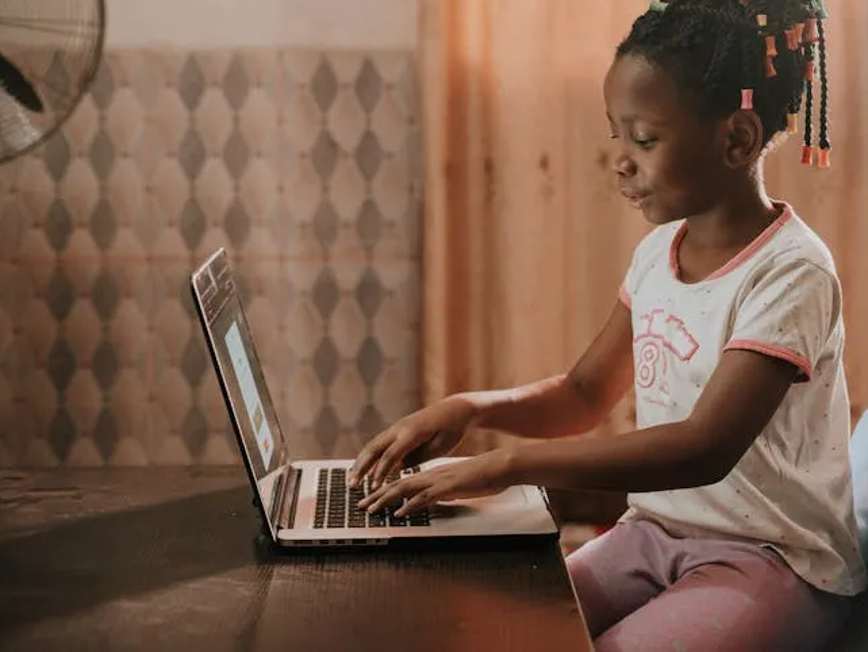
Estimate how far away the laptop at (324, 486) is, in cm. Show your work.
Endpoints: (201, 263), (556, 535)
True size: about 41.8 cm
Apparent size = sqrt((556 - 201)^2 + (535 - 263)^2) = 447 px
Focal length: about 1330 px
Distance from the camera = focal length * true size / apparent size = 1330 * 41.8 / 447 = 124.4 cm
